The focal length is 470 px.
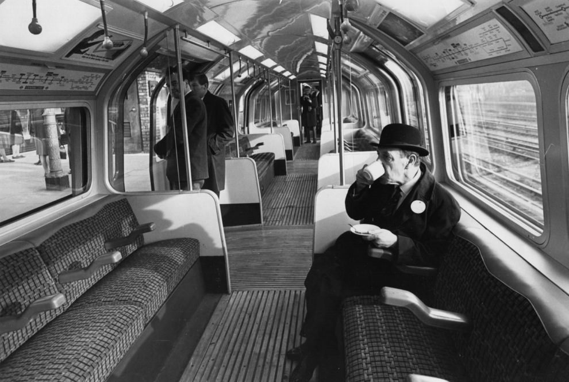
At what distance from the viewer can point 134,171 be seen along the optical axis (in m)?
4.00

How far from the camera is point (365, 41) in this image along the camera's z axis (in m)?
4.48

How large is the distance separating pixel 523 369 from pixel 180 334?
7.02ft

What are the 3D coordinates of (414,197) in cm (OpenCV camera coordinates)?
(66, 3, 239)

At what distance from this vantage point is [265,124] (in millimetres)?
11758

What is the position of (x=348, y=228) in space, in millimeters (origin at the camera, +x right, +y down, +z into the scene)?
(437, 259, 3256)

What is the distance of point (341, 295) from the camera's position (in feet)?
8.38

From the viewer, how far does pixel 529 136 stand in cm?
232

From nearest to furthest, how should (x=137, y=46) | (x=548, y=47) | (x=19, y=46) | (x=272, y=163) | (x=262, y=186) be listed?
1. (x=548, y=47)
2. (x=19, y=46)
3. (x=137, y=46)
4. (x=262, y=186)
5. (x=272, y=163)

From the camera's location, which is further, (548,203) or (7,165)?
(7,165)

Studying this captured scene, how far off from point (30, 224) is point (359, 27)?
2850 millimetres

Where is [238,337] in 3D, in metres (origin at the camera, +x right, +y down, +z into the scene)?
(-0.29, 0.93, 2.99)

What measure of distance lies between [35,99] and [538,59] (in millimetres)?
2744

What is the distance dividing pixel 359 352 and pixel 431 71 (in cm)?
252

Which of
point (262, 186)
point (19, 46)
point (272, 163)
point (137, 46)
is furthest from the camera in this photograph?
point (272, 163)

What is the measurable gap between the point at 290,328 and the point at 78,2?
2249 millimetres

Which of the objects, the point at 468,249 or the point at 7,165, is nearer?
the point at 468,249

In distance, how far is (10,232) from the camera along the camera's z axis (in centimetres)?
266

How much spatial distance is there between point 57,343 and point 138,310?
0.42 m

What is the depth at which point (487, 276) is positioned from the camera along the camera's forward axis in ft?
6.06

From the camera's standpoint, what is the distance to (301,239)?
4.90m

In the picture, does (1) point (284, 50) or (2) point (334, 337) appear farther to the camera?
(1) point (284, 50)

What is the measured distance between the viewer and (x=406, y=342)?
2.05 metres
